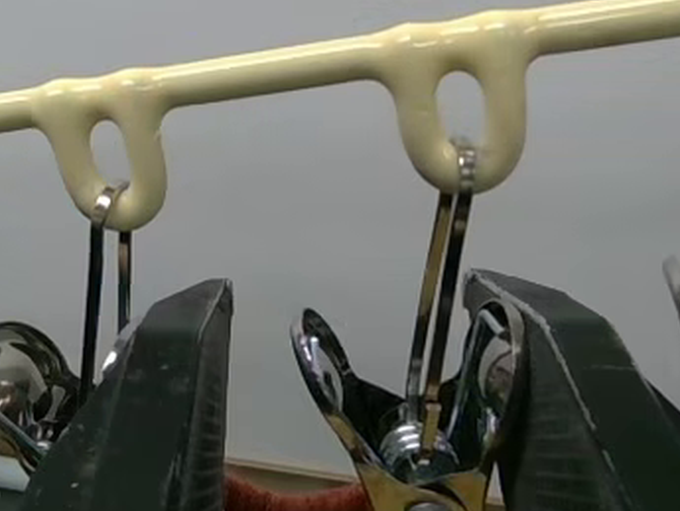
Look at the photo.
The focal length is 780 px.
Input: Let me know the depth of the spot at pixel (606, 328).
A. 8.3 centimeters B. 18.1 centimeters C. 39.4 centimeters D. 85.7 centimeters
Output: A.
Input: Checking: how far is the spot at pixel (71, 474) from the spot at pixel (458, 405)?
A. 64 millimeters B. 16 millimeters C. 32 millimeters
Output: A.
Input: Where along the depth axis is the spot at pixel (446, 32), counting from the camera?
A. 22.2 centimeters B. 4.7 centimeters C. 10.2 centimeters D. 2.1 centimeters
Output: C.
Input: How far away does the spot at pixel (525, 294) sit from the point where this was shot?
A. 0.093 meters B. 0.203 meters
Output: A.
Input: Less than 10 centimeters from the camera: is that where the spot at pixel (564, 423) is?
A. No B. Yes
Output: B.
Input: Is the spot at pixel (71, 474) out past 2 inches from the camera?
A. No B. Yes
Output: B.
